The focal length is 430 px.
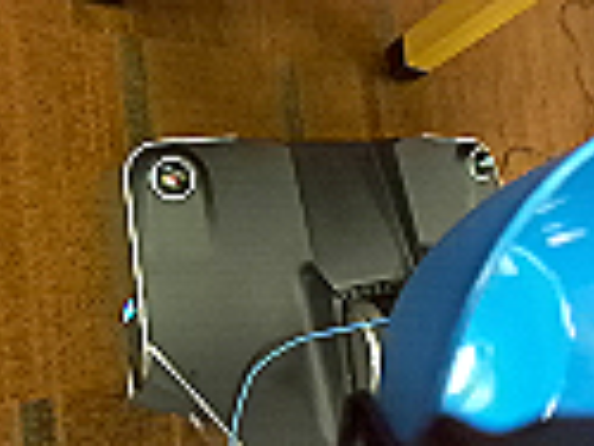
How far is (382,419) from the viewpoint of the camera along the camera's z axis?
0.416ft

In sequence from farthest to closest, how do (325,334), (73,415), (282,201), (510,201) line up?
(73,415) > (282,201) > (325,334) > (510,201)

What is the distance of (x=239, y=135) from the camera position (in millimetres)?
893

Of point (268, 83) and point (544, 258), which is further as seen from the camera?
point (268, 83)

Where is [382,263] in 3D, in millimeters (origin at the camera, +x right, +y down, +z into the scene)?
(133, 63, 669)

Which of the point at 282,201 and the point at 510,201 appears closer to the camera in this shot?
the point at 510,201

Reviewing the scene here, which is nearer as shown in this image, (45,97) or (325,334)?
(325,334)

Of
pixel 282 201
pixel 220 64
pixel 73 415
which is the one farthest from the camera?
pixel 220 64

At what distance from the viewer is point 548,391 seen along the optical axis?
17.5 cm

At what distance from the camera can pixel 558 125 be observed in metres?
1.36

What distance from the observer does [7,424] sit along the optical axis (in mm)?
680

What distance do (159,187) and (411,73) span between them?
0.78 m

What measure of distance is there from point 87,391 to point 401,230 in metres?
0.59

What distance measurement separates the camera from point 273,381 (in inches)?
20.46

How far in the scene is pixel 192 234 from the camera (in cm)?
53.8

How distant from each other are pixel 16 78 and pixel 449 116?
985 millimetres

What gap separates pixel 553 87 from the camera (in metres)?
1.38

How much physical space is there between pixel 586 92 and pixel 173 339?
5.214 ft

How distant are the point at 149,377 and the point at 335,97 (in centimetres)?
74.6

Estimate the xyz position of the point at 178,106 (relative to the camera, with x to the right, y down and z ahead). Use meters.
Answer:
(-0.231, -0.227, 0.844)

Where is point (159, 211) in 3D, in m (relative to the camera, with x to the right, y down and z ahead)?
(-0.167, -0.014, 0.528)

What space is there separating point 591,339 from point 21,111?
2.780 feet

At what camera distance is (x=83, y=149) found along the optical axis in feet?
2.52
